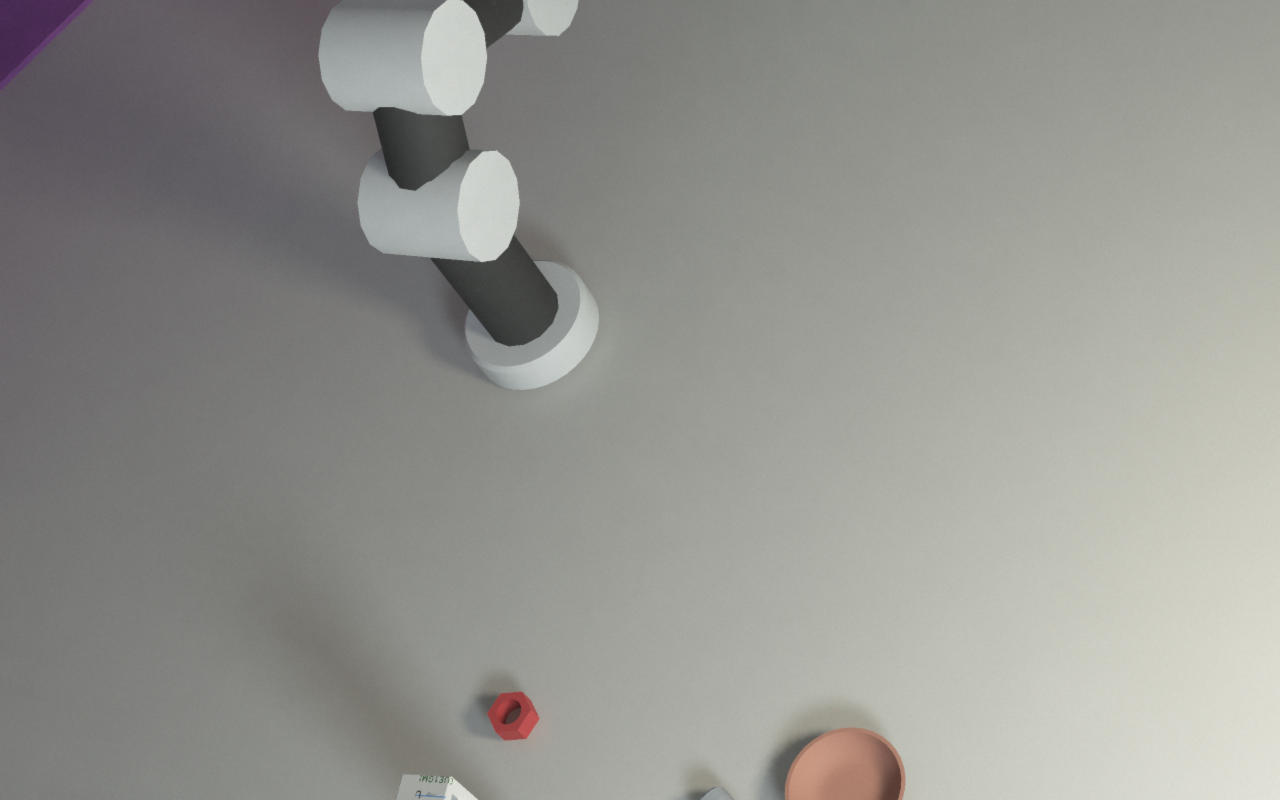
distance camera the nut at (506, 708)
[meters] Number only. 1.69
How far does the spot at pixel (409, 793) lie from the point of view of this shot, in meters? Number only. 1.48
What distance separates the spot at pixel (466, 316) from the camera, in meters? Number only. 1.88
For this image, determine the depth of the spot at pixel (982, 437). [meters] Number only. 1.66
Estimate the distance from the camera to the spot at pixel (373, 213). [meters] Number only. 1.72
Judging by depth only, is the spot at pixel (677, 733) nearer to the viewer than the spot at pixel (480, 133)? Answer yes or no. Yes.
